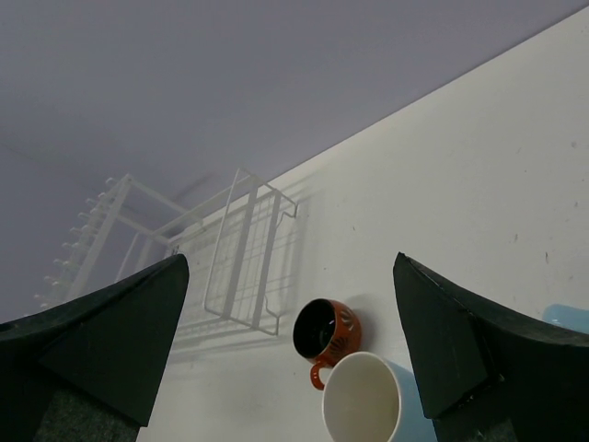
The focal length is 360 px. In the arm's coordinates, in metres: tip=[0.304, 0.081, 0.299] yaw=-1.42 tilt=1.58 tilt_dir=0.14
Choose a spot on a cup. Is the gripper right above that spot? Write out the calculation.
Cup: at (332, 343)
Spot straight below the gripper: (532, 401)
Gap right in the image ≈ -0.165 m
Gap up in the image ≈ 0.080 m
Image right, in the arm's axes = (cos(yaw), sin(yaw)) = (cos(-1.42), sin(-1.42)) = (0.150, -0.989)
Image up, in the arm's axes = (-sin(yaw), cos(yaw)) = (0.989, 0.150)
Move = gap right · image right + gap up · image up = -0.165 · (0.150, -0.989) + 0.080 · (0.989, 0.150) = (0.054, 0.175) m
Goal = tip + move = (0.304, 0.081) + (0.054, 0.175) = (0.358, 0.256) m
Distance to move = √(0.054² + 0.175²) = 0.183 m
Lined up (within 0.02 m)? 0.183 ≥ 0.02, so no
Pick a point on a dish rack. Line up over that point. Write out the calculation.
Dish rack: at (236, 280)
Spot straight below the gripper: (532, 401)
Gap right in the image ≈ -0.317 m
Gap up in the image ≈ 0.208 m
Image right, in the arm's axes = (cos(yaw), sin(yaw)) = (cos(-1.42), sin(-1.42)) = (0.150, -0.989)
Image up, in the arm's axes = (-sin(yaw), cos(yaw)) = (0.989, 0.150)
Move = gap right · image right + gap up · image up = -0.317 · (0.150, -0.989) + 0.208 · (0.989, 0.150) = (0.158, 0.345) m
Goal = tip + move = (0.304, 0.081) + (0.158, 0.345) = (0.462, 0.426) m
Distance to move = √(0.158² + 0.345²) = 0.379 m
Already lined up (within 0.02 m)? 0.379 ≥ 0.02, so no
